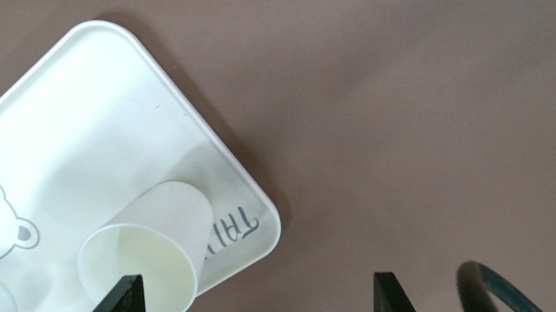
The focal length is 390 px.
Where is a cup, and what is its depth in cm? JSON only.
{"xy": [111, 256], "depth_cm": 26.6}
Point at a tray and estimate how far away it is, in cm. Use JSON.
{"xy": [95, 126], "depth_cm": 29.8}
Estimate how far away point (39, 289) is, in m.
0.358
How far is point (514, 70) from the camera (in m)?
0.265
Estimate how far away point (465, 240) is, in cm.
30.7
